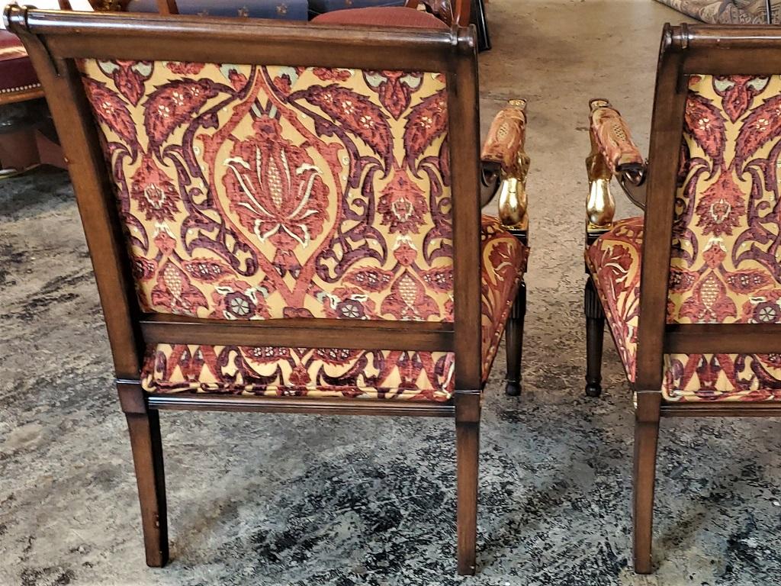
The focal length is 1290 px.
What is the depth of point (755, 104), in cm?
181.7
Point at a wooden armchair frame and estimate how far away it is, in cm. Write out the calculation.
Pixel: (361, 335)
Edges: (108, 14), (474, 569)
Size in the image = sqrt((474 - 108)^2 + (569 - 14)^2) = 665 px
Actual size ≈ 97.2 cm
Distance = focal length * actual size / size in the image = 1290 * 97.2 / 665 = 188.6 cm
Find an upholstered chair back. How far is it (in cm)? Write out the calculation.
Pixel: (281, 187)
Edges: (101, 143), (450, 228)
Size in the image = sqrt((450 - 101)^2 + (228 - 143)^2) = 359 px
Actual size ≈ 52.6 cm
Distance = focal length * actual size / size in the image = 1290 * 52.6 / 359 = 189.0 cm
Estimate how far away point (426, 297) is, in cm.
200.5
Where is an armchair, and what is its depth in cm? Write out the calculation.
Pixel: (290, 223)
Edges: (6, 11), (515, 377)
Size in the image = sqrt((515 - 6)^2 + (377 - 11)^2) = 627 px
Actual size ≈ 93.5 cm
Distance = focal length * actual size / size in the image = 1290 * 93.5 / 627 = 192.4 cm
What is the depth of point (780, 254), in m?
1.959
